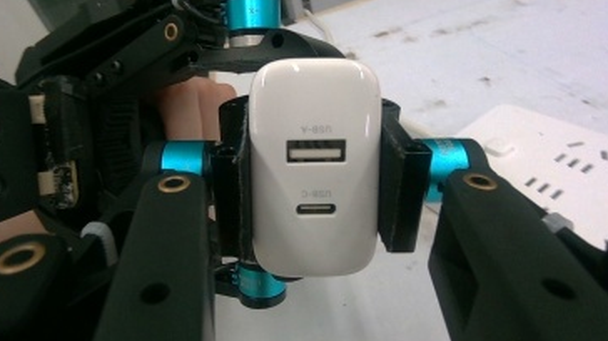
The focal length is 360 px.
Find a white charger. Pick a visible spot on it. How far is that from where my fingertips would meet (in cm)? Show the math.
Where the fingertips would meet: at (305, 166), depth ≈ 11.2 cm
White charger: at (314, 96), depth ≈ 8.4 cm
Forward = object depth − fingertip depth = 8.4 − 11.2 = -2.8 cm
Right of the fingertips ≈ 0.0 cm
Down from the fingertips ≈ -1.8 cm
Total distance = √(forward² + right² + down²) = √((-2.8)² + 0.0² + (-1.8)²) = 3.3 cm
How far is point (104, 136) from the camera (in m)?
0.131
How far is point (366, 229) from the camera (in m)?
0.091
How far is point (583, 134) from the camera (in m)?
0.205
